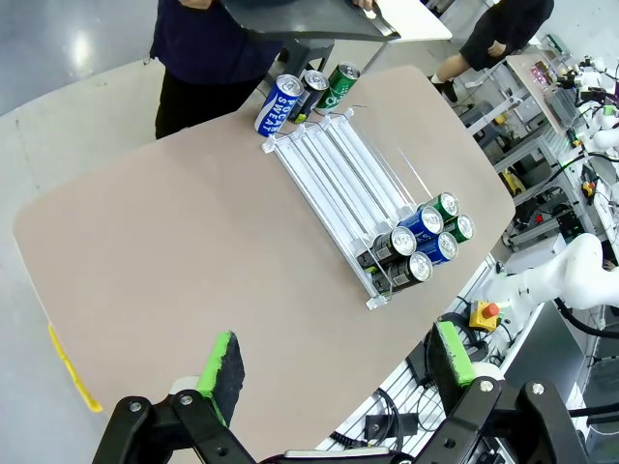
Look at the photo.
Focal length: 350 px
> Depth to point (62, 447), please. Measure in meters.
Maybe 0.925 meters.
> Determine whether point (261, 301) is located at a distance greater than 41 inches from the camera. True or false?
False.
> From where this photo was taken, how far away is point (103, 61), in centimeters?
151.1 centimeters from the camera.
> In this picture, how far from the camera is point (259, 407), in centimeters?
About 50.2 centimeters.
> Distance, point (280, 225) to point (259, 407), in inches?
I get 12.3 inches.
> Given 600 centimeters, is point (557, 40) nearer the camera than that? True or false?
True.
